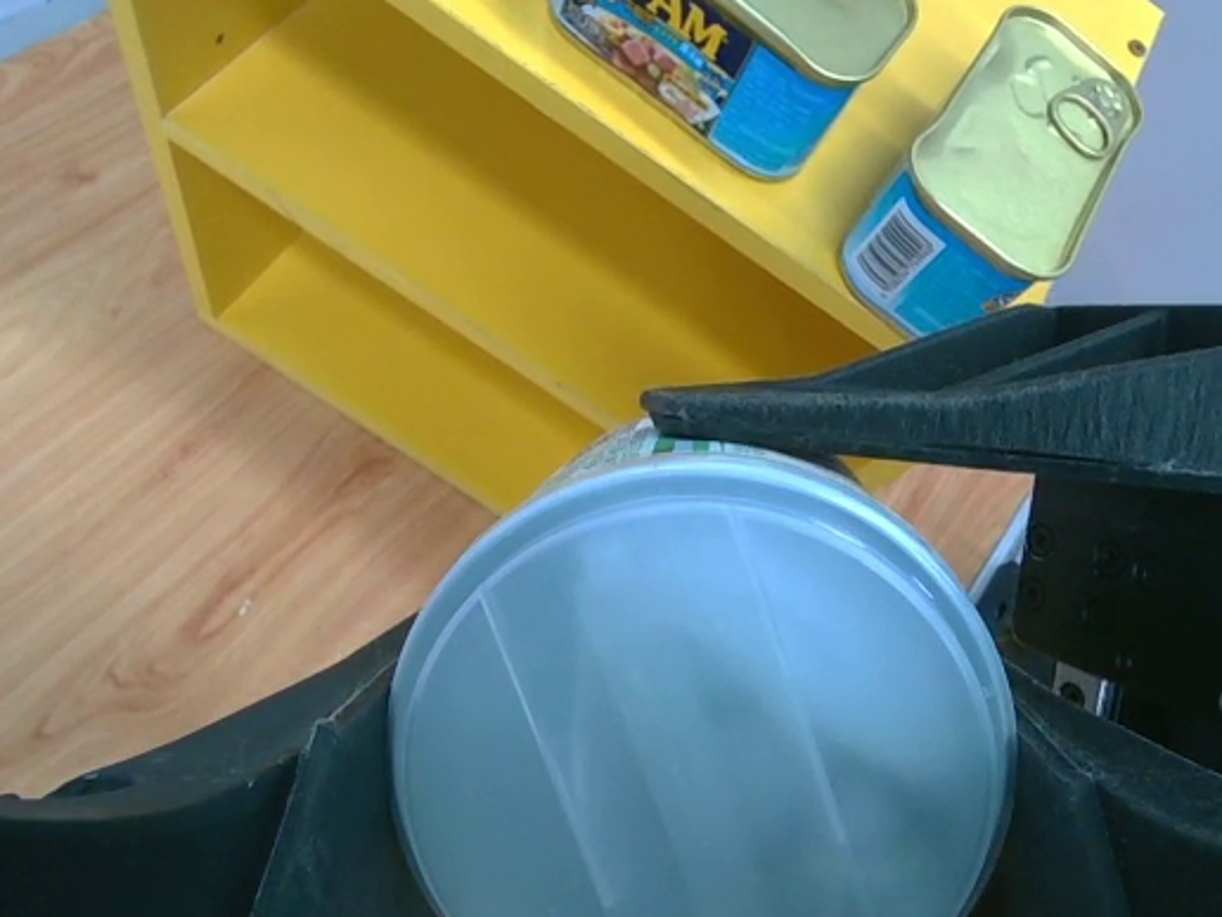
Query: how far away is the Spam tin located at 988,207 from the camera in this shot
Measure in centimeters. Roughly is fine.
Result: roughly 25 cm
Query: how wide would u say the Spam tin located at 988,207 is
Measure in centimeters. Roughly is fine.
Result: roughly 5 cm
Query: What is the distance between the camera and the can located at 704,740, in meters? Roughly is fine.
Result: roughly 0.09 m
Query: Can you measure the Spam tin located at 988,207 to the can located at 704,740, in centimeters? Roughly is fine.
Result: roughly 20 cm
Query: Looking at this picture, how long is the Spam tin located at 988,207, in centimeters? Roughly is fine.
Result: roughly 11 cm
